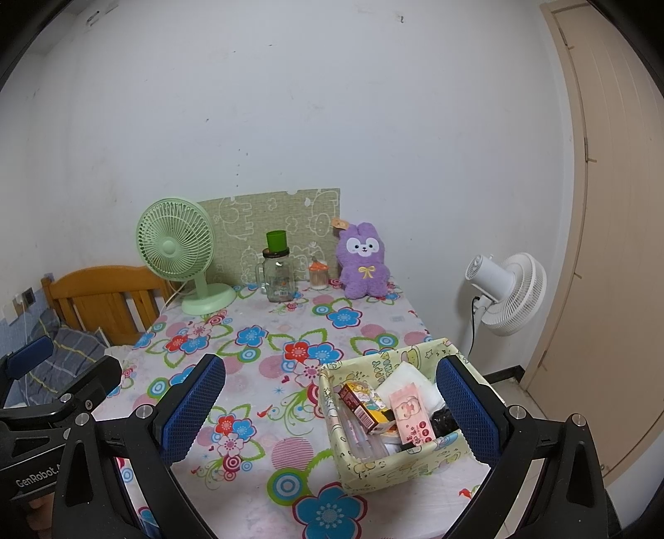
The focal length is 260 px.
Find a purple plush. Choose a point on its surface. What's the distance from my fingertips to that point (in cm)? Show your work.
Where the fingertips would meet: pixel (332, 354), depth ~ 12.9 cm
Purple plush: pixel (360, 249), depth ~ 68.8 cm
Forward = object depth - fingertip depth = 68.8 - 12.9 = 55.9 cm
Right of the fingertips ~ 8.3 cm
Down from the fingertips ~ -13.0 cm
Total distance = sqrt(forward**2 + right**2 + down**2) = sqrt(55.9**2 + 8.3**2 + (-13.0)**2) = 58.0 cm
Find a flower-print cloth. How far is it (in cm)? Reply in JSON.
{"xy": [259, 472], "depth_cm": 25.8}
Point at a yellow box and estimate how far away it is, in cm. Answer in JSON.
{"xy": [358, 476], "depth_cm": 18.0}
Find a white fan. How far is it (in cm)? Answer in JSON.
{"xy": [513, 287], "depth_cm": 64.8}
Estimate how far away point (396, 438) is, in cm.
27.7
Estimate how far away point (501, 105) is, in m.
0.59
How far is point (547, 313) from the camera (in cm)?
92.9
